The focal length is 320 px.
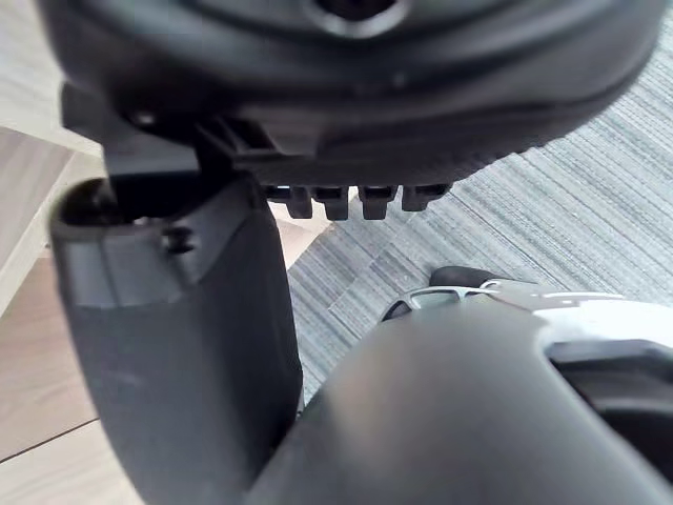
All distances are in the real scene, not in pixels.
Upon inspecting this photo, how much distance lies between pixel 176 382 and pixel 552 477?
0.061m

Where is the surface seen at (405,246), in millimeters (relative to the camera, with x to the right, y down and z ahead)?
(118, -19, 591)

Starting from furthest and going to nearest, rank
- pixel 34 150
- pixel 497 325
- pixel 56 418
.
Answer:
1. pixel 56 418
2. pixel 34 150
3. pixel 497 325

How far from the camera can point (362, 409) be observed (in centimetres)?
6.8

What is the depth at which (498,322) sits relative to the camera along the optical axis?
8.7 centimetres

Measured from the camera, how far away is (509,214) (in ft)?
1.802

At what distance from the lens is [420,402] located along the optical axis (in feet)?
0.224

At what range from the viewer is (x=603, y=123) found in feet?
1.696

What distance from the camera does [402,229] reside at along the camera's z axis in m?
0.592

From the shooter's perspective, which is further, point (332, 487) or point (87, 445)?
point (87, 445)

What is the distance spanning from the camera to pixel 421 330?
9.1cm

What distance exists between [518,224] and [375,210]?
50.6 cm

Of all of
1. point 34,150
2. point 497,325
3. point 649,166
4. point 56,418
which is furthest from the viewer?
point 649,166

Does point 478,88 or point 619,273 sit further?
point 619,273

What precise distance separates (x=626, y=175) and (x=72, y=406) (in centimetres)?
92.8

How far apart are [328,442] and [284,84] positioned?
6.4cm

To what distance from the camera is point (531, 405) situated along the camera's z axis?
0.063 meters

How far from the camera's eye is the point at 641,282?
50.2 cm

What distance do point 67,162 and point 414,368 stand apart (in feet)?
0.760

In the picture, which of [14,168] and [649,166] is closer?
[14,168]

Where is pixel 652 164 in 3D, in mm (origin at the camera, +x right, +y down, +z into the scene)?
(500, -149, 500)

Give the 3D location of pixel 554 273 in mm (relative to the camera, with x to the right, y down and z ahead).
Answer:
(358, 27, 532)
